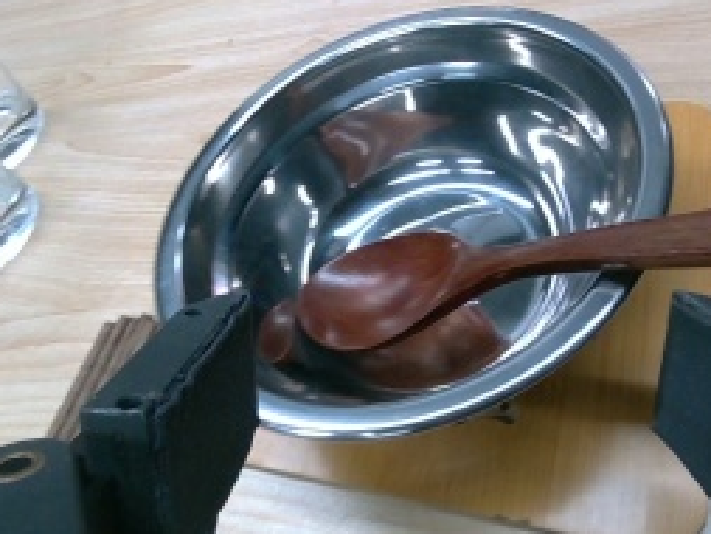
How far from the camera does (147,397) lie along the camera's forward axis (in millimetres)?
70

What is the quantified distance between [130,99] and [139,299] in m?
0.140

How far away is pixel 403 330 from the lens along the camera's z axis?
16.0 cm

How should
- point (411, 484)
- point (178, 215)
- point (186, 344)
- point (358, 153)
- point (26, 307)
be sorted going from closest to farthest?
point (186, 344) < point (411, 484) < point (178, 215) < point (358, 153) < point (26, 307)

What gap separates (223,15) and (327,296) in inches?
9.26

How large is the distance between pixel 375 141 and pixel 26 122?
237 mm

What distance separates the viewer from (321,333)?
6.84 inches

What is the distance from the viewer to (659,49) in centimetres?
21.4

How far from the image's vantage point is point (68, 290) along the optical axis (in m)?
0.263

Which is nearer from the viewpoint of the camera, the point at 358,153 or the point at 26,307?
the point at 358,153

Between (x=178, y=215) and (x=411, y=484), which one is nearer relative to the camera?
(x=411, y=484)

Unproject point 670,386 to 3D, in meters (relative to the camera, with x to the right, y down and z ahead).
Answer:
(0.048, 0.018, 0.090)

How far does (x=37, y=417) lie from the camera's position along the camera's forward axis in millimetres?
229

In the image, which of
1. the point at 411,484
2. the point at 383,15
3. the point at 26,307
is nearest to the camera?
the point at 411,484

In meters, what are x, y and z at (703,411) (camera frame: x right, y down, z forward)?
(0.049, 0.020, 0.081)

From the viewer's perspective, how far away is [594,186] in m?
0.157

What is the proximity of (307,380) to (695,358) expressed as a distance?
0.102 metres

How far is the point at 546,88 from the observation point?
17.1cm

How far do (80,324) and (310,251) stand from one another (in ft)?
0.355

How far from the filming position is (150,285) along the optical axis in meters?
0.246

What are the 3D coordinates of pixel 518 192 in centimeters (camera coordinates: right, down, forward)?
(5.1, -2.3, 18.6)

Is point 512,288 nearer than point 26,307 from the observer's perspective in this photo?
Yes
